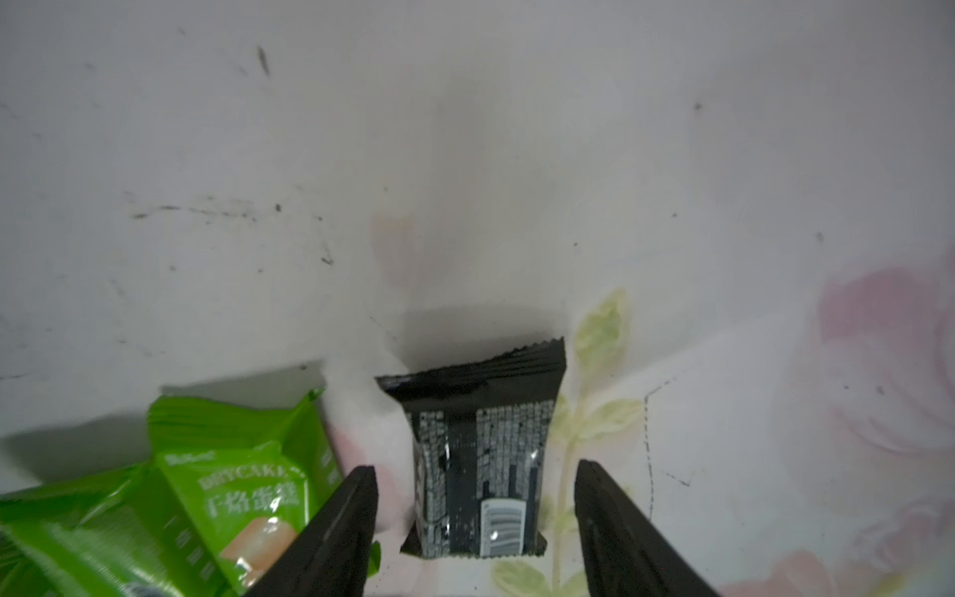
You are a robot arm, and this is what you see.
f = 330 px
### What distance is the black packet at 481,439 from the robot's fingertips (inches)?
0.4 in

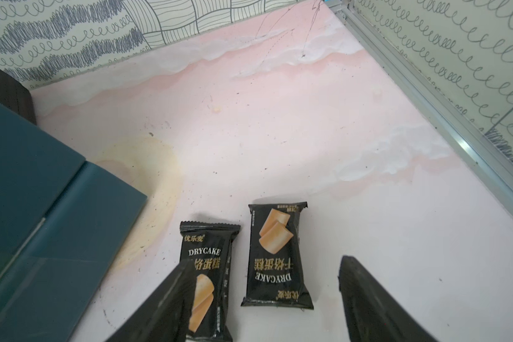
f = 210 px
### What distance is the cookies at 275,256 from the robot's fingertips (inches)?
3.0 in

